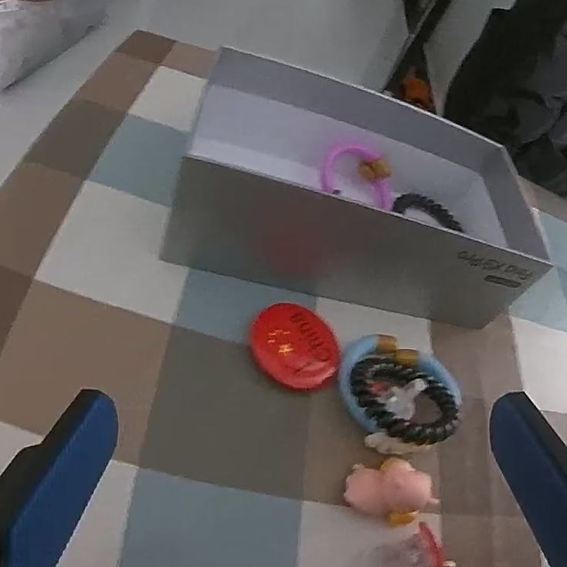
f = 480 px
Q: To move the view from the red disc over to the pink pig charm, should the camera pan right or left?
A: right
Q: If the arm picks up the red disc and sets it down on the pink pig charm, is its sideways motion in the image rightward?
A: yes
